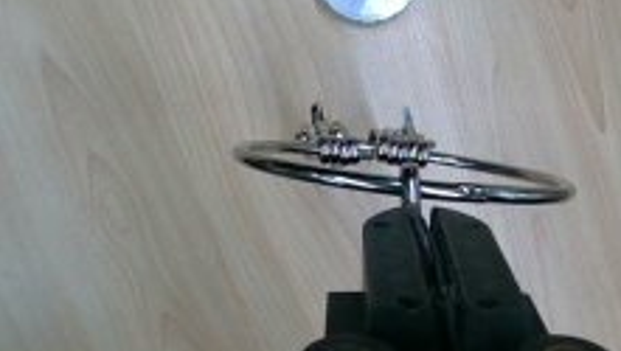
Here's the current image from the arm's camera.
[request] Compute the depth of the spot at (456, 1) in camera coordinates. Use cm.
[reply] Somewhere near 33.8cm.
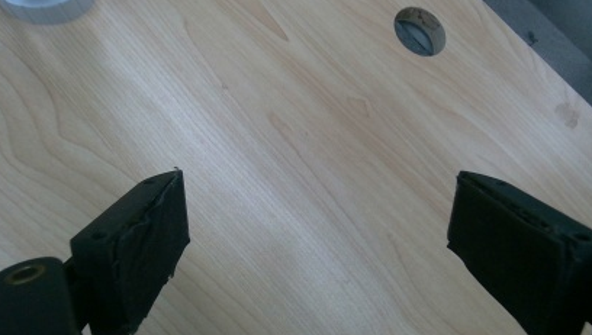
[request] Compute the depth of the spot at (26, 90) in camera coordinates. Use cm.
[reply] Somewhere near 18.5cm.
